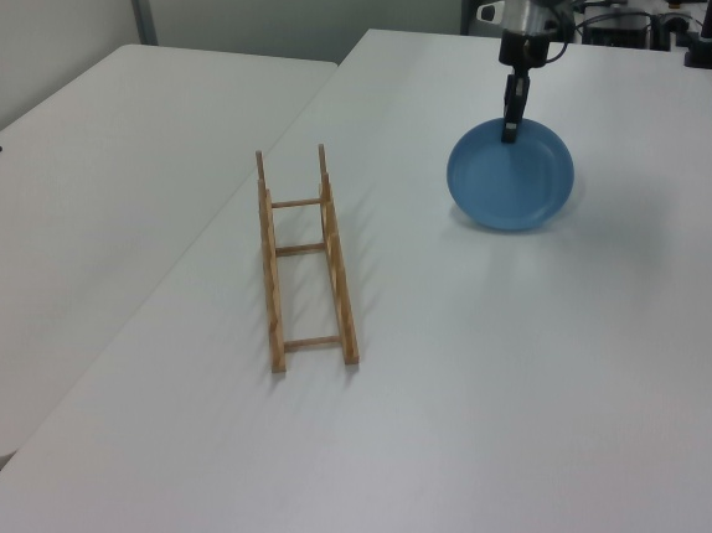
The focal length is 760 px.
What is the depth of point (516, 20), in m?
1.160
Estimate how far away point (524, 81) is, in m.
1.192
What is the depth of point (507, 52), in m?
1.191
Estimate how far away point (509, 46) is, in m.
1.187
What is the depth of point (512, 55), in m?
1.186
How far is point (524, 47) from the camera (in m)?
1.175
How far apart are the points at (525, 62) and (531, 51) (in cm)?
1.9
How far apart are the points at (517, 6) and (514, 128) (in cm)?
19.6
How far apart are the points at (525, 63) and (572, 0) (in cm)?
15.2
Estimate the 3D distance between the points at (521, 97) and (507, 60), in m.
0.066
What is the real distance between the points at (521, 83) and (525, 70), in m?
0.021
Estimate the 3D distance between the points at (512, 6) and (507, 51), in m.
0.068
